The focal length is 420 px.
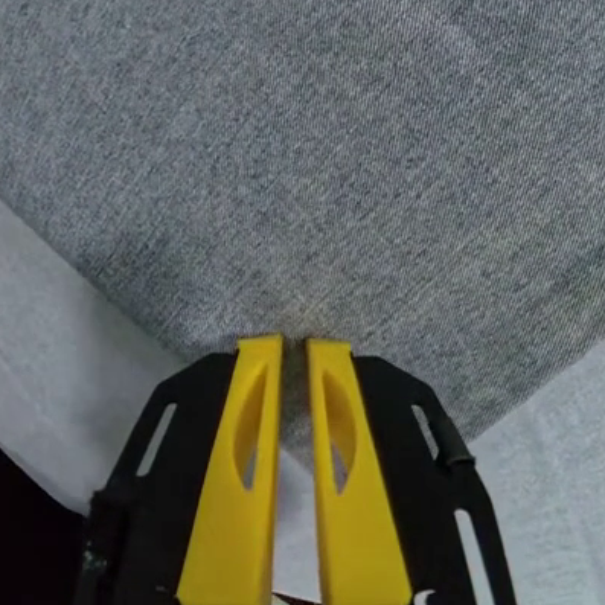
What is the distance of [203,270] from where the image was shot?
180mm

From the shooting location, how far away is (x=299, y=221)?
0.527 ft

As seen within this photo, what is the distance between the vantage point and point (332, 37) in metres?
0.131

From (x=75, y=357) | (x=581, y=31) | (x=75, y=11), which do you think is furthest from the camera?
(x=75, y=357)

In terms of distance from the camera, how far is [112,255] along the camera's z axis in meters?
0.189

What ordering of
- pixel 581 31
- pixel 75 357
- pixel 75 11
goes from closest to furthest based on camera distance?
1. pixel 581 31
2. pixel 75 11
3. pixel 75 357

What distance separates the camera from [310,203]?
0.514ft

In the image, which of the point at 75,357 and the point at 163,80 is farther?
the point at 75,357

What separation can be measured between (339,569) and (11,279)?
263 mm

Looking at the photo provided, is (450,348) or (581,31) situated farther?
(450,348)

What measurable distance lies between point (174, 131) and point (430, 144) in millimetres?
98

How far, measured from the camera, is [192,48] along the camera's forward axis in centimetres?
14.4

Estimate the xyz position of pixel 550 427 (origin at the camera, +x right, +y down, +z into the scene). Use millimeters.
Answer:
(116, 55, 170)

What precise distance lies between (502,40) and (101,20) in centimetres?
15.4

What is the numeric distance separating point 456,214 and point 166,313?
5.23 inches

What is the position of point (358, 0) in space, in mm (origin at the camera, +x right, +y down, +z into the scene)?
(19, -103, 124)

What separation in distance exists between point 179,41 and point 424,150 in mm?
101

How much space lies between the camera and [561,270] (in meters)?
0.137

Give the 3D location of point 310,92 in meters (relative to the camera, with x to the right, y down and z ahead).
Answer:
(0.003, -0.075, 0.141)

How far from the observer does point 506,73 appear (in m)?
0.120

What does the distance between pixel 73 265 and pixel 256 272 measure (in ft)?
0.334

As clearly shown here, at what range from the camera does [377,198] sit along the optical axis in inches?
5.89

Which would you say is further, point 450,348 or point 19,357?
point 19,357
